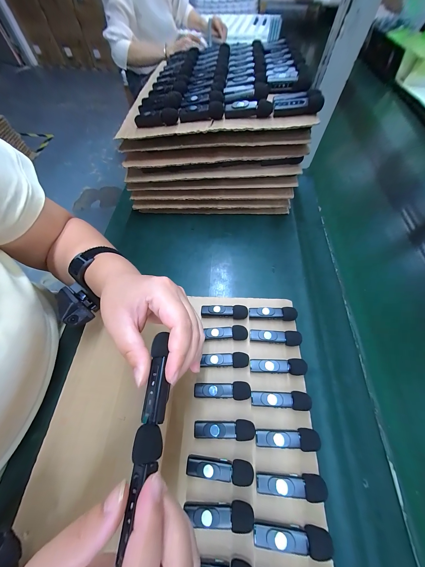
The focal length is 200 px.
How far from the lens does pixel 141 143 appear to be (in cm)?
30.9

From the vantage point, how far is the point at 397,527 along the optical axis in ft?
0.617

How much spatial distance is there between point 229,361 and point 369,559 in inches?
7.88

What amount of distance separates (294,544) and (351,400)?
142 mm

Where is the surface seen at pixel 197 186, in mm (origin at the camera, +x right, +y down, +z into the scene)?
(-26, -169, 352)

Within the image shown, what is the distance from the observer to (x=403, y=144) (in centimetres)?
84.2

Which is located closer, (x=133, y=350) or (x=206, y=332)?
(x=133, y=350)

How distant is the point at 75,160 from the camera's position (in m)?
1.714

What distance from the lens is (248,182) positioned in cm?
34.3

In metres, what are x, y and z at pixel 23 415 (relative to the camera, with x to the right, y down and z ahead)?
(-0.211, 0.148, 0.225)

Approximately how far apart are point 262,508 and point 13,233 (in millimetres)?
376

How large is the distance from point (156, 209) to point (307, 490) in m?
0.439

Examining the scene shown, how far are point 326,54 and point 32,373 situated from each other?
0.565 meters

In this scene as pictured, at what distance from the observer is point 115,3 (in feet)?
2.523

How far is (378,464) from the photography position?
0.209m

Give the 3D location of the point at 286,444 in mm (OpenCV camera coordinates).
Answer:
(76, 164, 206)

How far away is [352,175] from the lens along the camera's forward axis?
44.48 inches

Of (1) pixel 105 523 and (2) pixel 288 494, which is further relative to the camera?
(2) pixel 288 494

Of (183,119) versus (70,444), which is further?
(183,119)

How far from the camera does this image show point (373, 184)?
110.3 centimetres

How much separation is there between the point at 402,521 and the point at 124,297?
33.3 centimetres

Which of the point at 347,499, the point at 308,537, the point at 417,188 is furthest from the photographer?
the point at 417,188

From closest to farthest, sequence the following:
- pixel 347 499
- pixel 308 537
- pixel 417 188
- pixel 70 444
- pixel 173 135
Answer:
pixel 308 537 → pixel 347 499 → pixel 70 444 → pixel 173 135 → pixel 417 188
